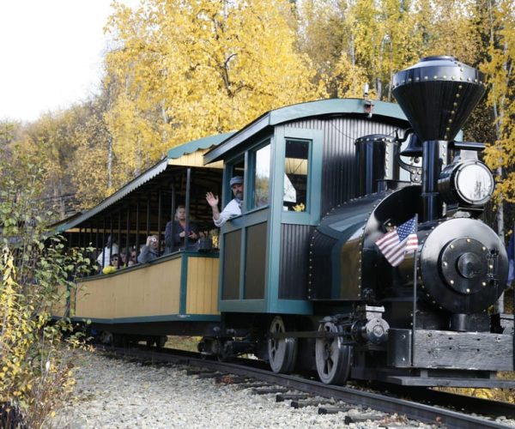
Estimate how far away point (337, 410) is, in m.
6.562
